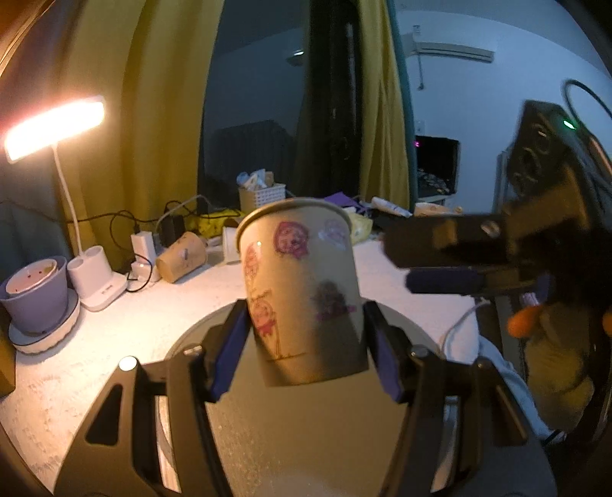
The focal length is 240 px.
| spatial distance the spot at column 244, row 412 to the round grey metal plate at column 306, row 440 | 0.061 m |
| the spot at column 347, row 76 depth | 1.014 m |
